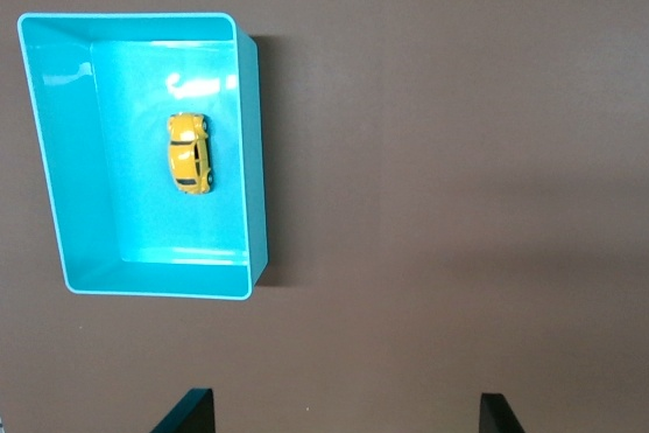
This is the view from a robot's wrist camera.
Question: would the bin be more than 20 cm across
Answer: yes

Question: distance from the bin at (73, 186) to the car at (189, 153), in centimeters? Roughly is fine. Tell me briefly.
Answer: That's roughly 15 cm.

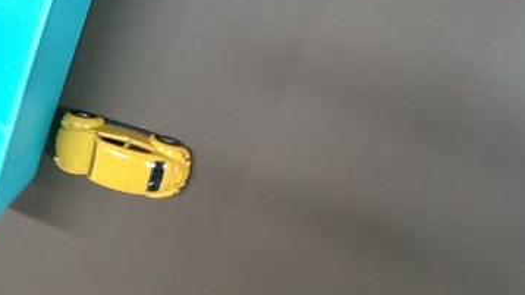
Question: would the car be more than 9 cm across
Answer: no

